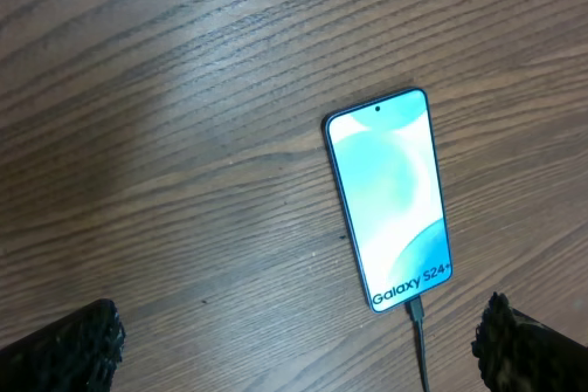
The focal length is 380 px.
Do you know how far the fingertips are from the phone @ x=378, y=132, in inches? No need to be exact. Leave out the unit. 7
